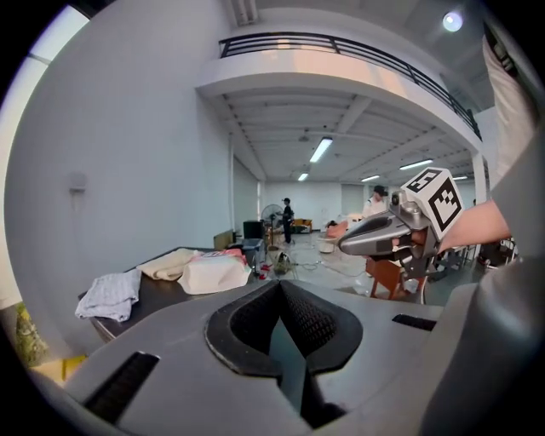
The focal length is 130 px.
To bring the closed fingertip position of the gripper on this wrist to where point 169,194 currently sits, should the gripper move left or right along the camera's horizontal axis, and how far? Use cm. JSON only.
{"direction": "left", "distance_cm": 87.2}

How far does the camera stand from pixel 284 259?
8.458 ft

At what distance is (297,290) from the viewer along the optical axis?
0.09 meters

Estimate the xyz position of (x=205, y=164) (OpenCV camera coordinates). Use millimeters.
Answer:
(-850, -637, 1392)

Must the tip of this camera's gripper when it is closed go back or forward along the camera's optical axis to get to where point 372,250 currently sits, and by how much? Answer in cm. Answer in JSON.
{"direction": "forward", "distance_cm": 3.3}

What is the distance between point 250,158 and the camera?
3302 mm

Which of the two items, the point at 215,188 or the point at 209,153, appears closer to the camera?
the point at 209,153

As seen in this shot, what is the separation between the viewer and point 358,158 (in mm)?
3559

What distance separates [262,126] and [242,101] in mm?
731

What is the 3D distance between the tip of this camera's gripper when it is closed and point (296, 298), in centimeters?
2.8

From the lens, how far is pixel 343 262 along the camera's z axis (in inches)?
113.30

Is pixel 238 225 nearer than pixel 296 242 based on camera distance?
Yes

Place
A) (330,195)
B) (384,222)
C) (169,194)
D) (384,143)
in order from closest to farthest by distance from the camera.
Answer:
(384,222) < (169,194) < (384,143) < (330,195)

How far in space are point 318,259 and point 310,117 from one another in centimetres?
316.1

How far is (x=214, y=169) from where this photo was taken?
5.298 feet

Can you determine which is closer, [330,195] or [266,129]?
[266,129]

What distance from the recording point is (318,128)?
2.23 metres

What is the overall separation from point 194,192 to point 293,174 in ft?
13.42

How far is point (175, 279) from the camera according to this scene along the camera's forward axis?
0.35 metres

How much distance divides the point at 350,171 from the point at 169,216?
590.1 centimetres

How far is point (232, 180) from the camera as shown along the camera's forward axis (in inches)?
85.61

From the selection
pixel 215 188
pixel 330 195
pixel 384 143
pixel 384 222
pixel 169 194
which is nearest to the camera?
pixel 384 222

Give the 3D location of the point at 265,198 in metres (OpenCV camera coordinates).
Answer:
(-0.434, -0.755, 5.240)

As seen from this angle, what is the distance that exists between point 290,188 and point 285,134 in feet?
8.84

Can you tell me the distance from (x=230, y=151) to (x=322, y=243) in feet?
10.96

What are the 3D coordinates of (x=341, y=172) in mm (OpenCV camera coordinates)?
(2776, -1889, 4943)

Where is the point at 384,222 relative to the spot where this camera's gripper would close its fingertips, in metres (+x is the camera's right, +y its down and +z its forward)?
(0.182, -0.044, 0.077)
